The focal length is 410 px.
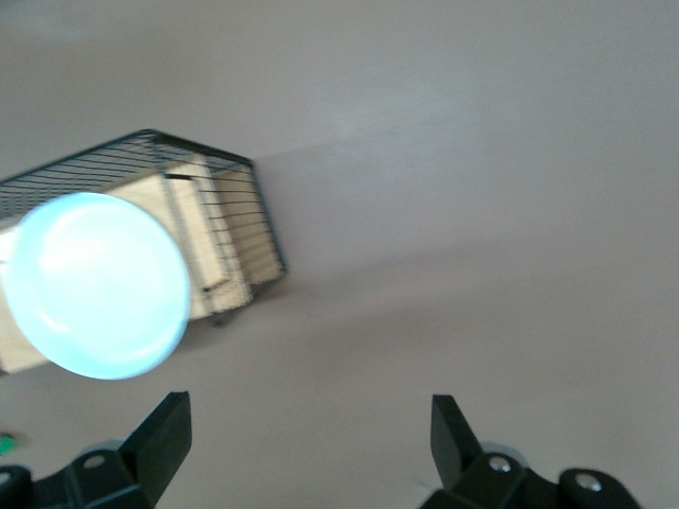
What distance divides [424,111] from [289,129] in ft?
0.571

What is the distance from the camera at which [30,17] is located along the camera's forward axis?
0.538 m

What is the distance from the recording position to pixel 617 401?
545mm

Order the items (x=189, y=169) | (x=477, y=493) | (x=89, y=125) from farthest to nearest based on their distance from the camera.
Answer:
(x=89, y=125) → (x=189, y=169) → (x=477, y=493)

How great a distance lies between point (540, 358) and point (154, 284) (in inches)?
19.03

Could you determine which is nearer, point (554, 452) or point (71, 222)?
point (71, 222)

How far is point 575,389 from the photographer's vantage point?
54.8 cm

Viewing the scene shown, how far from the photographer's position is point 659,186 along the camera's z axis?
0.499 m

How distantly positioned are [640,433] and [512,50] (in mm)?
529

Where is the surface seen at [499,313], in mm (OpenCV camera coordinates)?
(208, 76, 542)

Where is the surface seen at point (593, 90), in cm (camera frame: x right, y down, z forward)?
(30.3, -20.0, 49.0)

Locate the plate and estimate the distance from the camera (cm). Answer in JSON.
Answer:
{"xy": [101, 285], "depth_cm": 38.9}

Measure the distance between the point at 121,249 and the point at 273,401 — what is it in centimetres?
31.9

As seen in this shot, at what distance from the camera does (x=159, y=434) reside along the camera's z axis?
0.124 metres

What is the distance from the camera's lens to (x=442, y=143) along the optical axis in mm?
516

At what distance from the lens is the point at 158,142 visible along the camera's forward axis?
1.026 ft

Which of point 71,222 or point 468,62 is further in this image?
point 468,62

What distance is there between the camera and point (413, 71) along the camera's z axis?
1.659 ft
